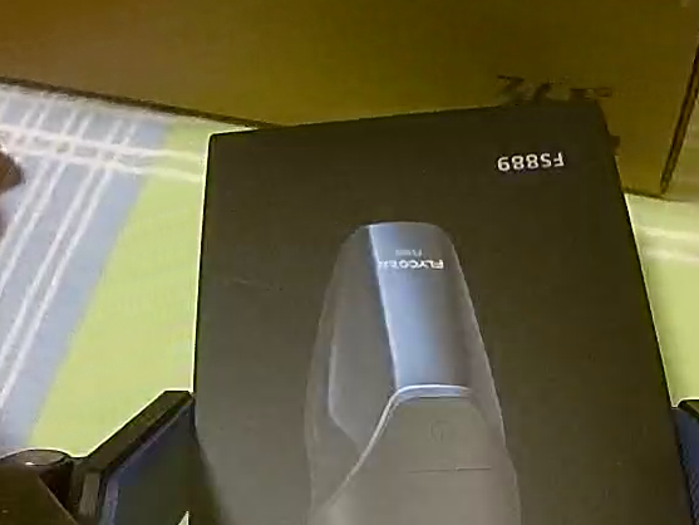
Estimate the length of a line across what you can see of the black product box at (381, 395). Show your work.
True span ≈ 6.9 cm
Opposite edges: (196, 395), (668, 395)
Span in the image = 668 - 196 = 472 px
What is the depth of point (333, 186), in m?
0.16
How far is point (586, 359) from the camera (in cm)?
13.6
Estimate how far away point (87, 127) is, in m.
0.24
